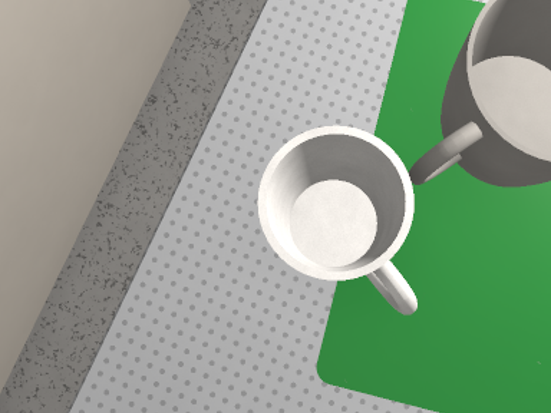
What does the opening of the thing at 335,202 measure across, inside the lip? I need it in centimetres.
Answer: 6.5 cm.
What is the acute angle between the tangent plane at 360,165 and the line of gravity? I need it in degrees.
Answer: 4 degrees.
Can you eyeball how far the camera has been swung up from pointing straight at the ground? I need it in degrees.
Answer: 9 degrees.
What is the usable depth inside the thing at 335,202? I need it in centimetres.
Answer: 8.9 cm.
